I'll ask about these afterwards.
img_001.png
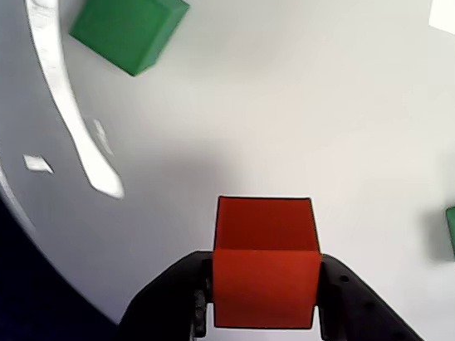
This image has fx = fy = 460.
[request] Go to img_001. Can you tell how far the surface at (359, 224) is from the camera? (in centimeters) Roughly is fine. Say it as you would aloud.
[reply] Fifteen centimetres
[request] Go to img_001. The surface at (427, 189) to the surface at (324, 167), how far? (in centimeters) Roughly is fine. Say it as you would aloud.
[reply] Four centimetres
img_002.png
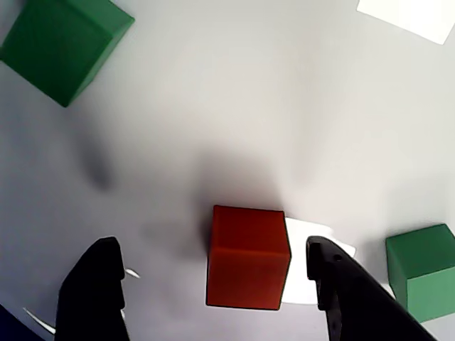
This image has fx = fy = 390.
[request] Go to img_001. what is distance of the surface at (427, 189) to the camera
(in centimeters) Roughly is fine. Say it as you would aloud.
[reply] Fourteen centimetres
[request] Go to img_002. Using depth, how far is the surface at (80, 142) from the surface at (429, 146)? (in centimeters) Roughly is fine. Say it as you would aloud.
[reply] Ten centimetres
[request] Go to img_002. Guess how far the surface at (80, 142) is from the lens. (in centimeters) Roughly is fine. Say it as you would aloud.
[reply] Ten centimetres
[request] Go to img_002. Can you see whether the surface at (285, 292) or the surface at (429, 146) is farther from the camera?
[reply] The surface at (285, 292)
